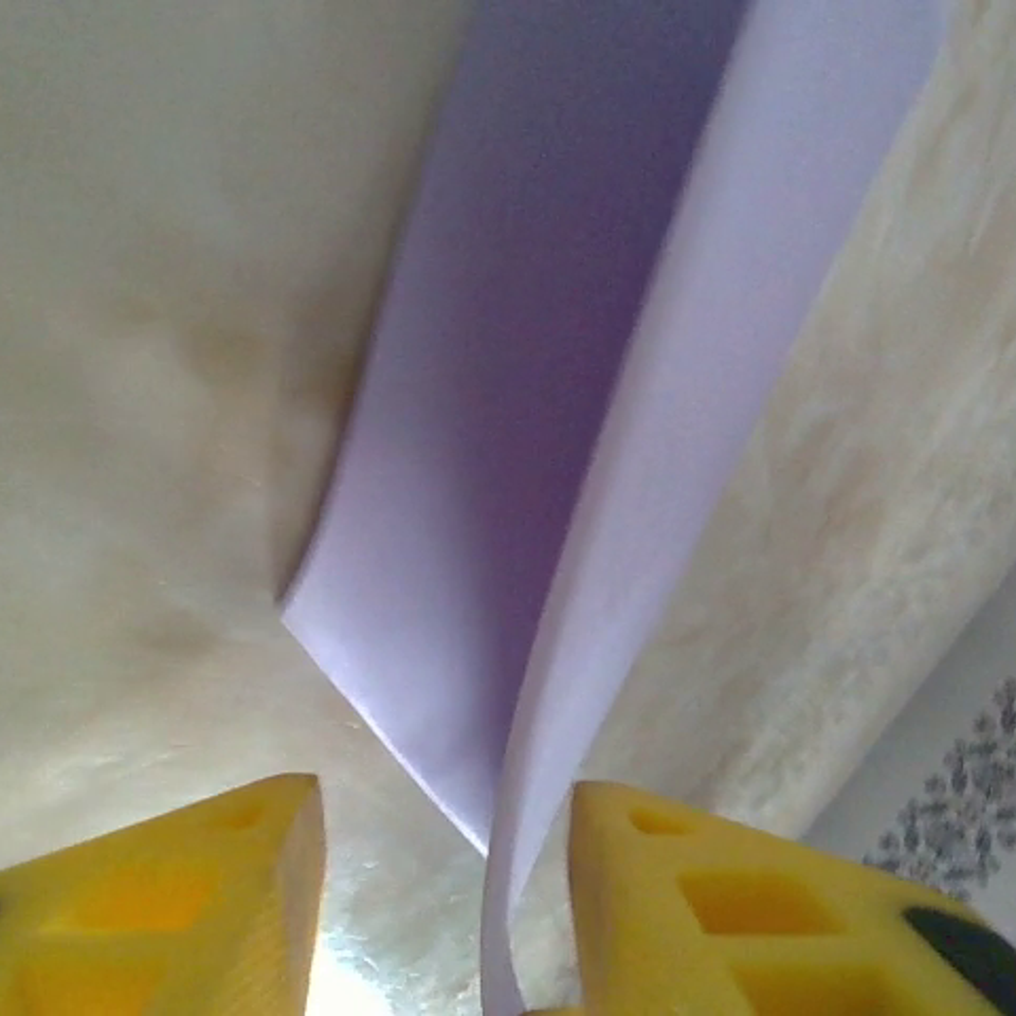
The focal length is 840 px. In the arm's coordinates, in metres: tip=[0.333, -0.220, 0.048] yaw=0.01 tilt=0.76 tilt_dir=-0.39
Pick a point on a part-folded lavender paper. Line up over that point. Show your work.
Part-folded lavender paper: at (650, 170)
Going straight down, the gripper lands at: (287, 646)
Gap right in the image ≈ 0.055 m
Gap up in the image ≈ 0.052 m
Image right, in the arm's axes = (cos(yaw), sin(yaw)) = (cos(0.01), sin(0.01)) = (1.000, 0.010)
Image up, in the arm's axes = (-sin(yaw), cos(yaw)) = (-0.010, 1.000)
Move = gap right × image right + gap up × image up = 0.055 × (1.000, 0.010) + 0.052 × (-0.010, 1.000) = (0.054, 0.053) m
Goal = tip + move = (0.333, -0.220) + (0.054, 0.053) = (0.387, -0.167) m
Distance to move = √(0.054² + 0.053²) = 0.076 m
Lined up to begin with (within 0.02 m)? 0.076 ≥ 0.02, so no
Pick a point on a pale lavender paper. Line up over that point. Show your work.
Pale lavender paper: at (578, 100)
Going straight down, the gripper lands at: (287, 646)
Gap right in the image ≈ 0.043 m
Gap up in the image ≈ 0.062 m
Image right, in the arm's axes = (cos(yaw), sin(yaw)) = (cos(0.01), sin(0.01)) = (1.000, 0.010)
Image up, in the arm's axes = (-sin(yaw), cos(yaw)) = (-0.010, 1.000)
Move = gap right × image right + gap up × image up = 0.043 × (1.000, 0.010) + 0.062 × (-0.010, 1.000) = (0.042, 0.062) m
Goal = tip + move = (0.333, -0.220) + (0.042, 0.062) = (0.375, -0.158) m
Distance to move = √(0.042² + 0.062²) = 0.075 m
Lined up to begin with (within 0.02 m)? 0.075 ≥ 0.02, so no
